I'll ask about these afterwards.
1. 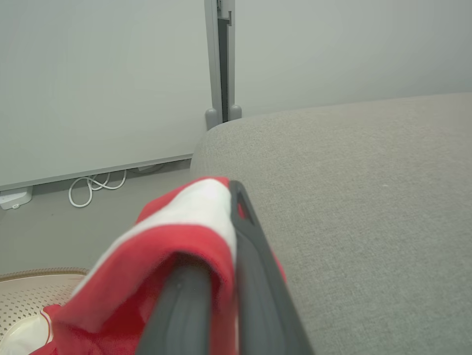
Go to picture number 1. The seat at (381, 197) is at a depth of 288 millimeters.
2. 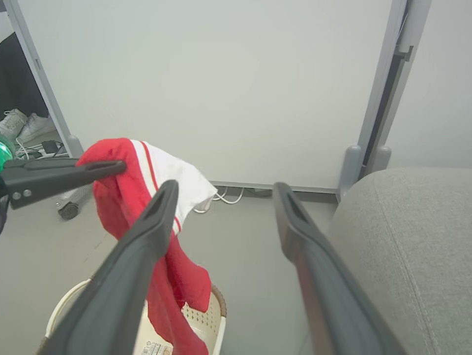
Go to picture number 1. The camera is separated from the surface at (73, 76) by 598 millimeters.
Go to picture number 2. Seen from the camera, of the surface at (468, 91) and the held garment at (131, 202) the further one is the surface at (468, 91).
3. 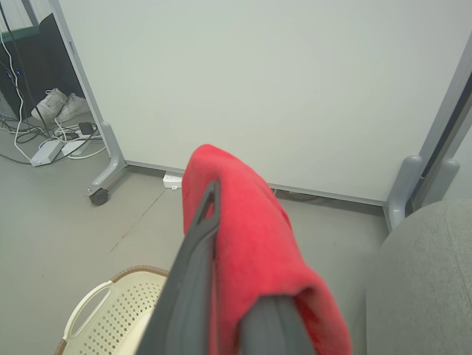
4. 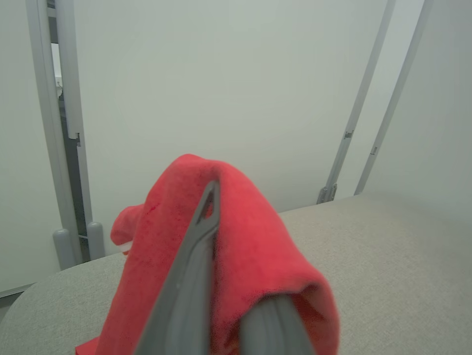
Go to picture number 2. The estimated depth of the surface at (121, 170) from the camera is 187 millimeters.
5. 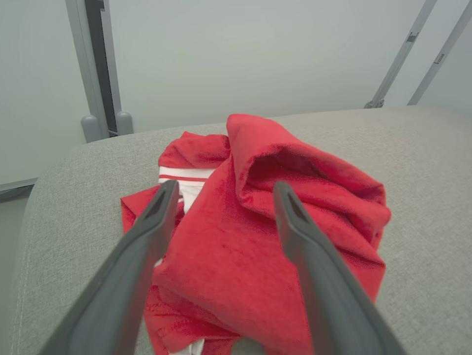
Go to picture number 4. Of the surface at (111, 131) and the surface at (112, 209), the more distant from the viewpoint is the surface at (112, 209).
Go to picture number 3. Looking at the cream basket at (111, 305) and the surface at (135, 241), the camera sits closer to the cream basket at (111, 305).
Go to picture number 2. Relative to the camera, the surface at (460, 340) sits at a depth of 198 millimeters.
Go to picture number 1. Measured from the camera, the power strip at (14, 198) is 762 millimeters away.
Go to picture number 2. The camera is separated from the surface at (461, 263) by 249 millimeters.
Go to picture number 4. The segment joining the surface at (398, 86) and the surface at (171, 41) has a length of 825 millimeters.
